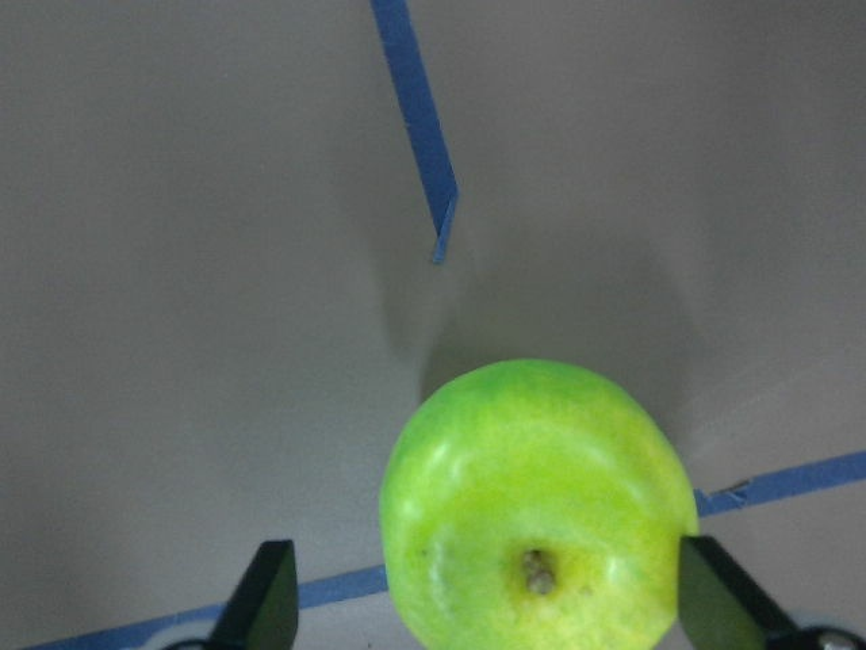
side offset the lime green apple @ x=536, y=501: 1.1 centimetres right
